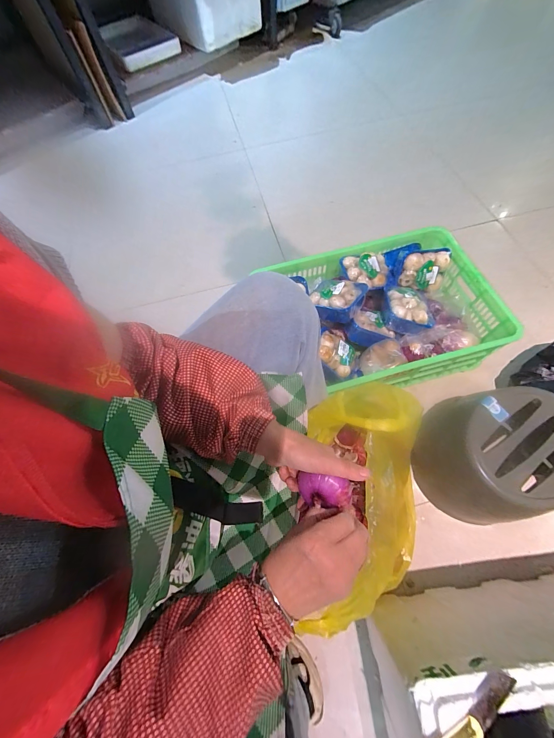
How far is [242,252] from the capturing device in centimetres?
103.6

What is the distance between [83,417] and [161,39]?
7.974 ft

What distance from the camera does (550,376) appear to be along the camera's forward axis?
2.115ft

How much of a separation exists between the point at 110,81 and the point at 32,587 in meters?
2.110

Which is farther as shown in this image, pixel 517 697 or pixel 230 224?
pixel 230 224

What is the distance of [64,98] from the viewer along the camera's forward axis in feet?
4.893

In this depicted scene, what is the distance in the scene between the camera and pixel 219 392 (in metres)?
0.334

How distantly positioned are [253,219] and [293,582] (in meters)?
1.192

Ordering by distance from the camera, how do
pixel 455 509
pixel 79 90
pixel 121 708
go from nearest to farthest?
pixel 121 708
pixel 455 509
pixel 79 90

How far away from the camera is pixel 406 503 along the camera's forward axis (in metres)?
0.569

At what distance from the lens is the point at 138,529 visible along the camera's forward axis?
0.539 feet

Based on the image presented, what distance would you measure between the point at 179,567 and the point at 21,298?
0.323 m

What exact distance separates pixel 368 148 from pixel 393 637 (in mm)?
1731

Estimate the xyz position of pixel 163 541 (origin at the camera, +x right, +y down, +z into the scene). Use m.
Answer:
(-0.079, 0.119, 0.188)

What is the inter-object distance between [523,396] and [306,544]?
0.551 meters

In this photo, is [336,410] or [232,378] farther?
[336,410]

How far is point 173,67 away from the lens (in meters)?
1.598

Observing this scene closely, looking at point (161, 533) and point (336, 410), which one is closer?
point (161, 533)

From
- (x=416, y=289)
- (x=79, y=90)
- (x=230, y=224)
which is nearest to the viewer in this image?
(x=416, y=289)

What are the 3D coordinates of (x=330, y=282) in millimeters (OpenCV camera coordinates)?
(149, -242, 762)

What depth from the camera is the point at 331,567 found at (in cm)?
26.1

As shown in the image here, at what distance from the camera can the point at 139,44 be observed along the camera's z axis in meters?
1.558

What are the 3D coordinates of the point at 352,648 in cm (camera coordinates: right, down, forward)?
(15.3, 56.3, 54.8)
